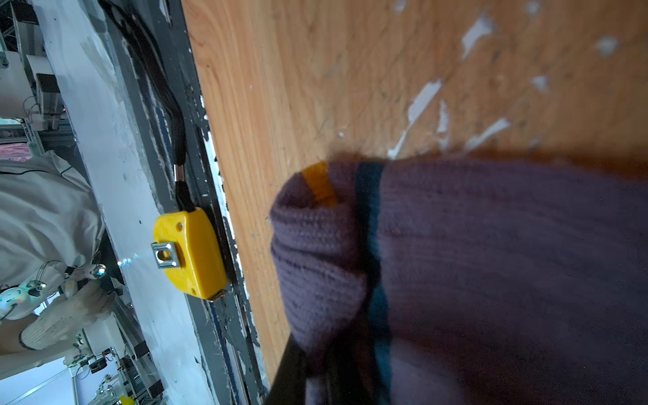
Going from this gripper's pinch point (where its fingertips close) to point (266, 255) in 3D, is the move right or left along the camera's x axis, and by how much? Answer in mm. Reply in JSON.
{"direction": "left", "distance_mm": 26}

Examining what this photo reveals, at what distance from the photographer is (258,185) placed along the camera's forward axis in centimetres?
11.4

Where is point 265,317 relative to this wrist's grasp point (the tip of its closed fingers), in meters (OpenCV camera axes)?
(-0.030, 0.021, 0.047)

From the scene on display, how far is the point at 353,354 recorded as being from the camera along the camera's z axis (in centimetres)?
7.1

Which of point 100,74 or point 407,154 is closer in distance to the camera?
point 407,154

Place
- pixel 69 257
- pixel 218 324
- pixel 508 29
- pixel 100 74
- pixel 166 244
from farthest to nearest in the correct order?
pixel 69 257, pixel 100 74, pixel 218 324, pixel 166 244, pixel 508 29

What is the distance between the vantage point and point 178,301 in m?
0.260

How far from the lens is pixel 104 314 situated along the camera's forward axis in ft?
2.203

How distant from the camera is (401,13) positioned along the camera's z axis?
0.059 m

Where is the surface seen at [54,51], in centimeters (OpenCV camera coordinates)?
(-42.0, -21.7, 36.4)

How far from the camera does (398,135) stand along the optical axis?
67 mm

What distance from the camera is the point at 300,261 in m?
0.067

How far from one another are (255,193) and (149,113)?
0.132 meters

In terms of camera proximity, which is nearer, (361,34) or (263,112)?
(361,34)

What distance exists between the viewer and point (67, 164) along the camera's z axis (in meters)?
0.619

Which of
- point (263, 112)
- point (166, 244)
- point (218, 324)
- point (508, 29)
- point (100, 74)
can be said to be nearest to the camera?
point (508, 29)

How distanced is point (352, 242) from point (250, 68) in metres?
0.082

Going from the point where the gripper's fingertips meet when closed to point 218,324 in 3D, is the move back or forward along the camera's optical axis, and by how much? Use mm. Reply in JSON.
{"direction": "forward", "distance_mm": 109}

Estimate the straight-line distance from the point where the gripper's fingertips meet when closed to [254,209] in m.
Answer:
0.060

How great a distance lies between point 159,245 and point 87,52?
22.4cm

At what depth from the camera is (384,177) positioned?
0.064 metres

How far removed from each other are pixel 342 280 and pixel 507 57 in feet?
0.205

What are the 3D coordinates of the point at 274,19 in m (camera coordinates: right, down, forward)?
(-0.015, -0.061, 0.084)

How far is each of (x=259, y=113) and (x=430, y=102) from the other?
0.231 feet

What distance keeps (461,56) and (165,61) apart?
0.172m

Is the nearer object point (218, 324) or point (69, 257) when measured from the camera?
point (218, 324)

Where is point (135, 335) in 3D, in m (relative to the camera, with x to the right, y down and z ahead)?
(-0.433, 0.315, 0.545)
